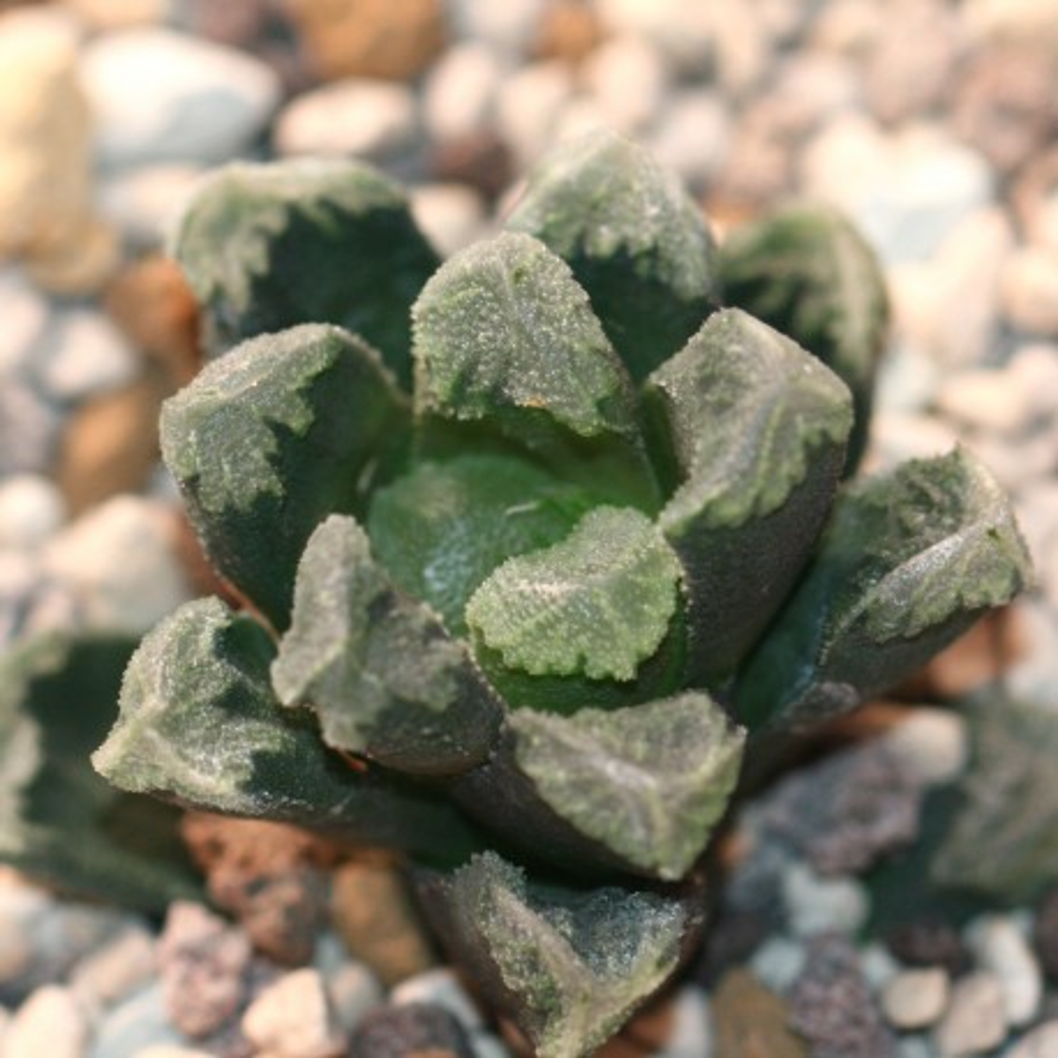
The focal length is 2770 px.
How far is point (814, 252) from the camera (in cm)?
15.0
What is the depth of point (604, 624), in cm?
12.7
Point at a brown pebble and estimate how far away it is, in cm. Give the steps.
Position in the image: (112, 444)
Opposite edges: (68, 507), (160, 373)
Apparent size = sqrt((160 - 68)**2 + (507 - 373)**2) = 163 px
Real size ~ 1.0 cm
Distance = focal length * real size / apparent size = 2770 * 1.0 / 163 = 17.0 cm
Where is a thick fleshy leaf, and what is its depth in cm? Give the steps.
Position in the image: (250, 742)
Opposite edges: (130, 673), (453, 853)
Apparent size = sqrt((453 - 130)**2 + (853 - 673)**2) = 370 px
Real size ~ 1.7 cm
Distance = focal length * real size / apparent size = 2770 * 1.7 / 370 = 12.7 cm
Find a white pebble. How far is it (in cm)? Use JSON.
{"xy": [121, 564], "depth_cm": 16.4}
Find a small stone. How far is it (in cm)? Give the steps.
Position in the image: (174, 98)
Opposite edges: (86, 88), (273, 107)
Apparent size = sqrt((273 - 86)**2 + (107 - 88)**2) = 188 px
Real size ~ 1.2 cm
Distance = focal length * real size / apparent size = 2770 * 1.2 / 188 = 17.7 cm
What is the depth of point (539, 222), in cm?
14.0
